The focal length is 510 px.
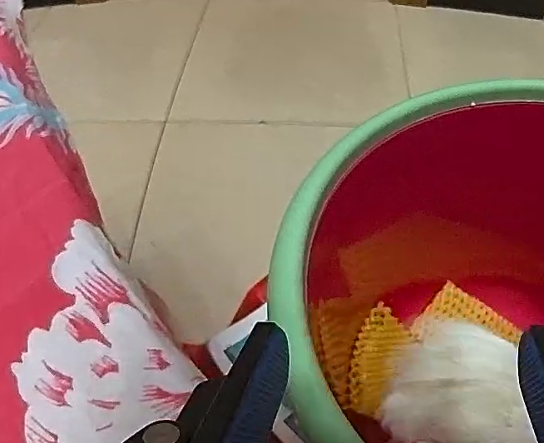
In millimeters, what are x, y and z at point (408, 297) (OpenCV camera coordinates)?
(109, 62, 400)

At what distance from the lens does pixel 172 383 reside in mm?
151

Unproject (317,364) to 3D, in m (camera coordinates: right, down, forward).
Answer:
(0.014, 0.049, 0.173)

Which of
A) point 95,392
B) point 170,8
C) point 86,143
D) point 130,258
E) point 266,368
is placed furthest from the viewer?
point 170,8

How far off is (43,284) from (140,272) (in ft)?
2.19

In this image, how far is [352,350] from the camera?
0.36m

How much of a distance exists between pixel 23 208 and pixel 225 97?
0.89 metres

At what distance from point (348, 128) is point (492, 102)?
2.425ft

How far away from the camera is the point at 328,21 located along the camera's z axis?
119.5 centimetres

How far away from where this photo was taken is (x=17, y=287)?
17.3 centimetres

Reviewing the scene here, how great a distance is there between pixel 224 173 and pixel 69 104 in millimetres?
431

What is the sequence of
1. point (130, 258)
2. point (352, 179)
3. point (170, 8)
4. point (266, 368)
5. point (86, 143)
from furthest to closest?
point (170, 8)
point (86, 143)
point (130, 258)
point (352, 179)
point (266, 368)

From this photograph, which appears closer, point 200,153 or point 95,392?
point 95,392

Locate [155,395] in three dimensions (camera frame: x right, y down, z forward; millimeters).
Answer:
(-38, 52, 149)

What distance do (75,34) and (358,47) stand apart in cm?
73.8

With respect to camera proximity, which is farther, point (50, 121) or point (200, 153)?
point (200, 153)

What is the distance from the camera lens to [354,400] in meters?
0.35

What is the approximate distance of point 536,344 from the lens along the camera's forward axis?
0.10 m

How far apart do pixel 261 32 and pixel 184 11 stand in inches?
9.40

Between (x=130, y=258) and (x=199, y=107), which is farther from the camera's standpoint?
(x=199, y=107)

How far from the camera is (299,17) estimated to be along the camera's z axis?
1208 mm

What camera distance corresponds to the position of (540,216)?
12.35 inches

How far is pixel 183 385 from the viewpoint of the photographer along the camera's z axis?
0.15 metres
